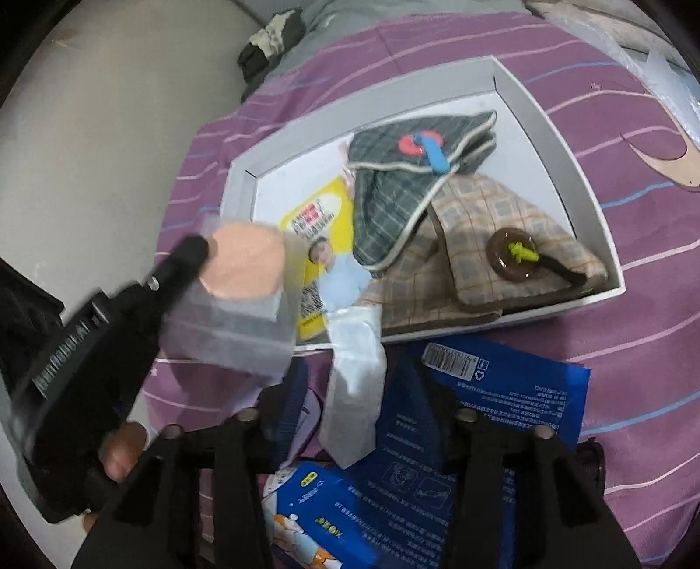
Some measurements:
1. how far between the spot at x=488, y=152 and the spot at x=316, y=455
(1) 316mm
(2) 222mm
(2) 222mm
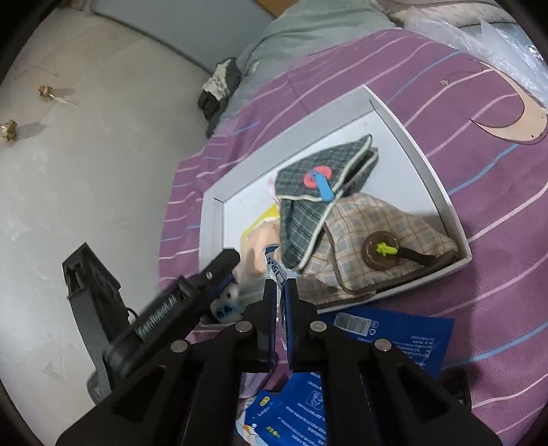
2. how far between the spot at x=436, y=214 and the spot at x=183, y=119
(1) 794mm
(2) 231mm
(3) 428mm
(1) 794mm
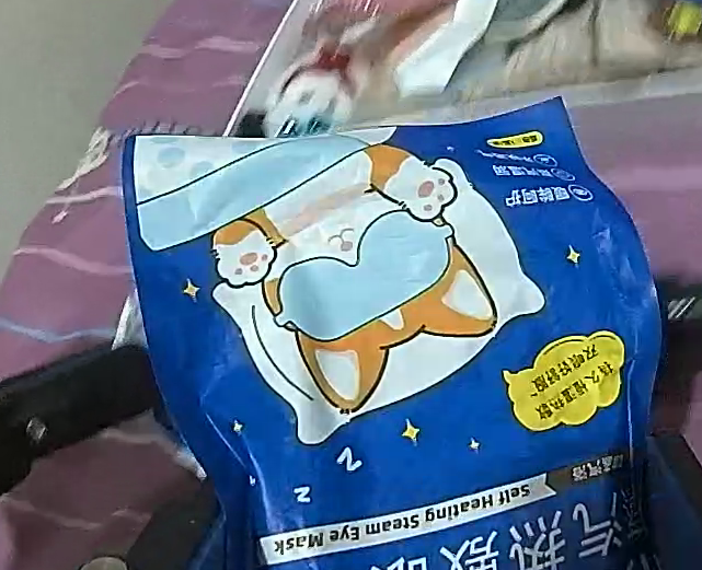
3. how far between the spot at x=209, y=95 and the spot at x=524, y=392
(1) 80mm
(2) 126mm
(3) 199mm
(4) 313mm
(4) 313mm
